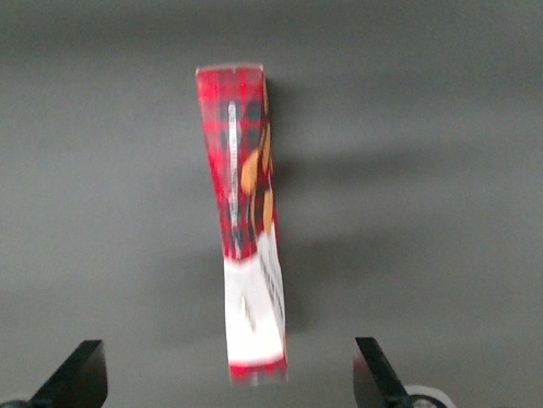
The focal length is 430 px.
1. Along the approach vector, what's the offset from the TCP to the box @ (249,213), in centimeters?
around 11.1 centimeters
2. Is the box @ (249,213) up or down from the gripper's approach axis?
up
